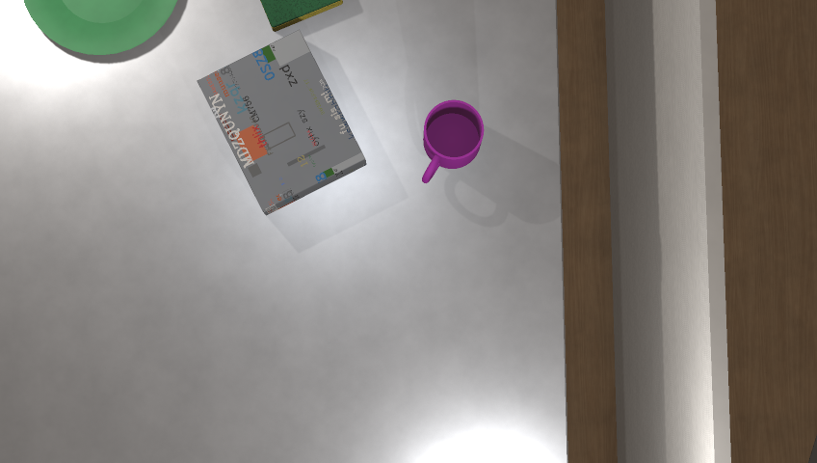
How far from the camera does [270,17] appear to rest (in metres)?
2.37

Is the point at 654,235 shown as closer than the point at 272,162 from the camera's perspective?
No

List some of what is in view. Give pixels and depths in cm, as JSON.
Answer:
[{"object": "mug", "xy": [451, 136], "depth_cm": 238.0}]

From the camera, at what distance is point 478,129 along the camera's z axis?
235.8 cm

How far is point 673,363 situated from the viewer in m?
2.38

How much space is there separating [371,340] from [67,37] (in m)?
0.59

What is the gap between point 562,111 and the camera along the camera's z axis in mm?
3100

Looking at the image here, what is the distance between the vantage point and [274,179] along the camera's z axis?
2.32 metres

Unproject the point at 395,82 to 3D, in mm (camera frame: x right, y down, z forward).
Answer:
(-18, -206, 2391)

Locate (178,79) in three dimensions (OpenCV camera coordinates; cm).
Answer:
(-31.9, -21.1, 239.1)

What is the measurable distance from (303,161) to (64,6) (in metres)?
0.41

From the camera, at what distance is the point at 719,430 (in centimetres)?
207.9

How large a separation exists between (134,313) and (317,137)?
350mm

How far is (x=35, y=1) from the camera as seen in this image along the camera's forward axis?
7.829 feet

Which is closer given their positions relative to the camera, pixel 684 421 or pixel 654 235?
pixel 684 421

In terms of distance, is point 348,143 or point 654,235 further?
point 654,235

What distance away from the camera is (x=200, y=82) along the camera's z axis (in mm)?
2329

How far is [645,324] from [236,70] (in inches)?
30.22
